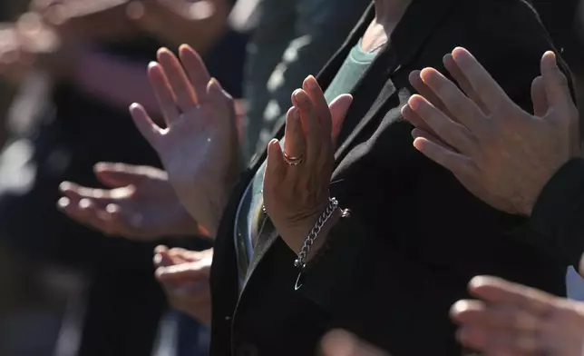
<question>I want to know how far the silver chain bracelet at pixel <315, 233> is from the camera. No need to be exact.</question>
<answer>It's 1.3 m away.</answer>
